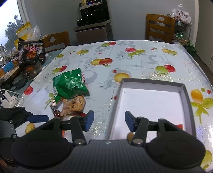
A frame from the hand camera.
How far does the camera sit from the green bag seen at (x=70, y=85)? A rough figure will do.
Around 286mm.
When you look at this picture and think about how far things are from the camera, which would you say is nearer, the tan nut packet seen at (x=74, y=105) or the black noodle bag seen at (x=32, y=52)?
The tan nut packet.
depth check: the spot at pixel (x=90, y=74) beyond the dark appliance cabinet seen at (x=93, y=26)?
No.
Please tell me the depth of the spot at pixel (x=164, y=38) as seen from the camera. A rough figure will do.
Around 1018mm.
